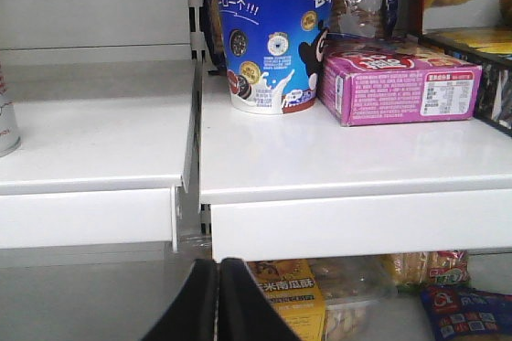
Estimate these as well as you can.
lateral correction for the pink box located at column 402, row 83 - 11.9 centimetres right.
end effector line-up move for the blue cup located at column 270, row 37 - 3.7 centimetres right, 4.9 centimetres up.
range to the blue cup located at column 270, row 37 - 31.1 centimetres.
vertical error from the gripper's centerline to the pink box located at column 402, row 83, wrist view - 2.3 centimetres up.
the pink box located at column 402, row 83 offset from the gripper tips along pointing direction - 19.0 centimetres.
